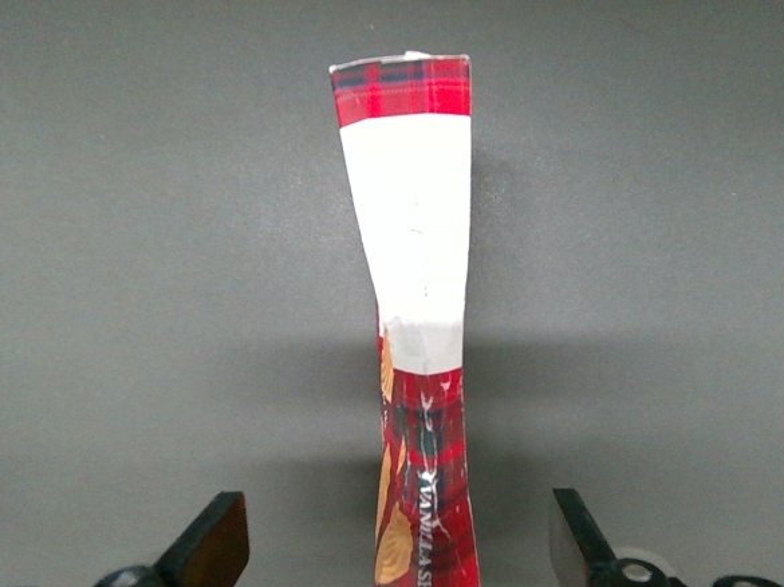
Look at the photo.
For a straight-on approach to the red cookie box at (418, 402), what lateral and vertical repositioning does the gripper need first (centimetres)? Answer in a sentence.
Pointing the fingers straight at the red cookie box at (418, 402) calls for a shift of 0.8 cm right and 3.3 cm up.
